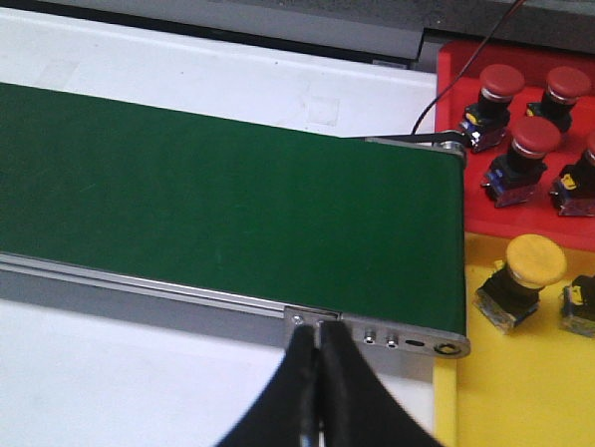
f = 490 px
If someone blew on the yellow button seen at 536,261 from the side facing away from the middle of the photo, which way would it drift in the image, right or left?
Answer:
left
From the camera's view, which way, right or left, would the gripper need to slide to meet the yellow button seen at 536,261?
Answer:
right
